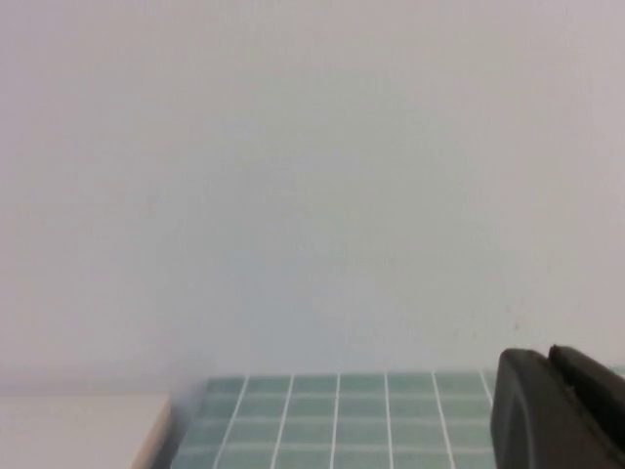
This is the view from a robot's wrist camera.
Input: Checking: how far is the point at 270,94 from my camera right now?
Output: About 48.3 centimeters.
Input: The point at 495,175 closer than 90 centimeters to the lens? Write 1 for yes and 0 for no.
Output: 1
Input: From the camera, how far is the point at 109,317?
Output: About 56.6 centimeters.
Input: Tell me the distance from the viewpoint to the point at 142,330.
Output: About 56.9 centimeters.
